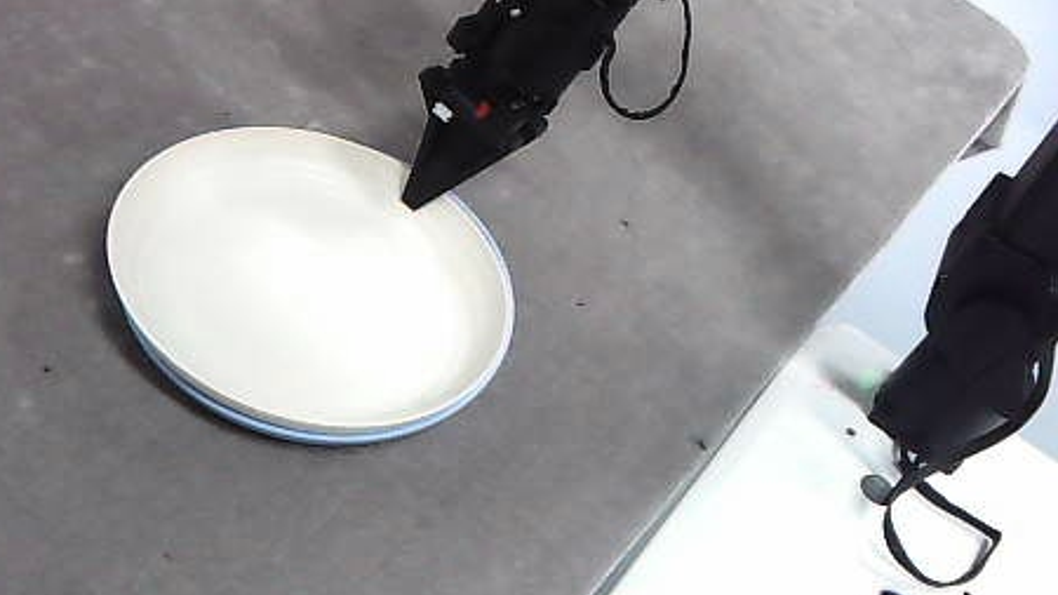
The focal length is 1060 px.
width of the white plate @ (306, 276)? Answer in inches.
Maybe 8.1 inches.
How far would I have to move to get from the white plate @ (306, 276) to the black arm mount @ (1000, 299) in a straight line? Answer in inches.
Straight line: 13.8 inches.
